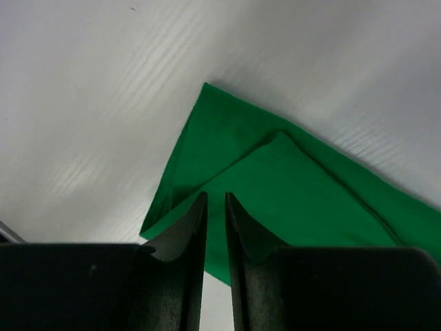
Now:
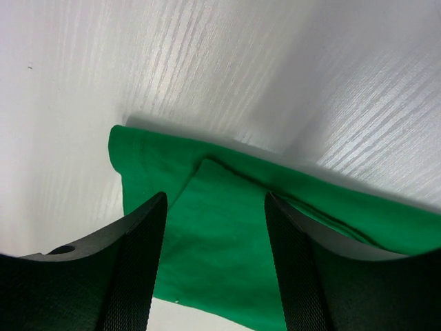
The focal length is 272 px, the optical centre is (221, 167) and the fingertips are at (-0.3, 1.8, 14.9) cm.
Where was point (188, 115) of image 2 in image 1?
[272, 90]
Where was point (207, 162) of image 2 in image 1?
[282, 135]
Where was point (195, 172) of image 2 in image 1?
[268, 142]
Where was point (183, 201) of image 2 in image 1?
[239, 167]
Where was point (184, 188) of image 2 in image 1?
[246, 155]
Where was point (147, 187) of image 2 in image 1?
[205, 148]
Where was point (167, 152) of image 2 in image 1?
[248, 118]
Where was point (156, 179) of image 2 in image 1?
[219, 142]
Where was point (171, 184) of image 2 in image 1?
[231, 149]
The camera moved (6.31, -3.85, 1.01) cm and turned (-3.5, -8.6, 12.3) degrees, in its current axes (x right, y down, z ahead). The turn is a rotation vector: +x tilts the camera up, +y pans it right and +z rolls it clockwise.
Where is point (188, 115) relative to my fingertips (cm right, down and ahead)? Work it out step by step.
Same point in image 1: (272, 90)
Lens distortion: small
Corrected for the turn = (272, 90) rotated by (3.5, 8.6, -12.3) degrees = (296, 54)
Parallax in x = 296 - 188 = 108 px
Pixels from centre = 296 - 221 = 75 px
Depth = (focal length * move right - pixels from centre * move ahead) / parallax = (272 * 6.31 - 75 * 1.01) / 108 = (1716.32 - 75.75) / 108 = 1640.57 / 108 = 15.2 cm
Right of the camera = (x - centre x) * depth / focal length = (188 - 221) * 15.2 / 272 = -1.8 cm
Down from the camera = (y - centre y) * depth / focal length = (115 - 167) * 15.2 / 272 = -2.9 cm
Offset = (right, down, depth) - fingertips = (-1.8, -2.9, 15.2) - (-0.3, 1.8, 14.9) = (-1.5, -4.7, 0.3) cm
Between the fingers? no
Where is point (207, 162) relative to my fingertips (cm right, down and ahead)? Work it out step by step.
Same point in image 1: (282, 135)
Lens distortion: small
Corrected for the turn = (282, 135) rotated by (3.5, 8.6, -12.3) degrees = (317, 99)
Parallax in x = 317 - 207 = 110 px
Pixels from centre = 317 - 221 = 96 px
Depth = (focal length * move right - pixels from centre * move ahead) / parallax = (272 * 6.31 - 96 * 1.01) / 110 = (1716.32 - 96.96) / 110 = 1619.36 / 110 = 14.7 cm
Right of the camera = (x - centre x) * depth / focal length = (207 - 221) * 14.7 / 272 = -0.8 cm
Down from the camera = (y - centre y) * depth / focal length = (162 - 167) * 14.7 / 272 = -0.3 cm
Offset = (right, down, depth) - fingertips = (-0.8, -0.3, 14.7) - (-0.3, 1.8, 14.9) = (-0.5, -2.1, -0.2) cm
Between the fingers? maybe
